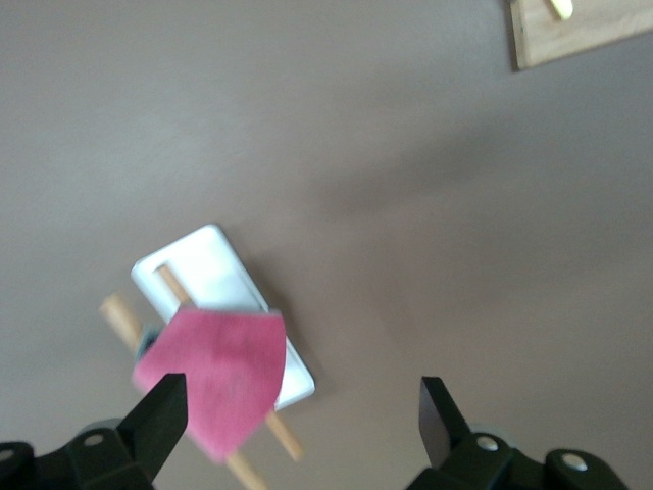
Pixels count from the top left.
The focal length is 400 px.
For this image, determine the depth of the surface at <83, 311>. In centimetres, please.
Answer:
approx. 44.9 centimetres
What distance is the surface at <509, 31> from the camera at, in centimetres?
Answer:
approx. 38.2 centimetres
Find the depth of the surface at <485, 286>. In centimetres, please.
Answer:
approx. 46.8 centimetres
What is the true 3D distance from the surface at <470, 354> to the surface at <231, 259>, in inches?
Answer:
approx. 12.5 inches
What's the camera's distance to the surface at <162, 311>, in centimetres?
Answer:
approx. 45.4 centimetres
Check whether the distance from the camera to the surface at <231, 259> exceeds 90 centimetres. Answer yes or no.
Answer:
no
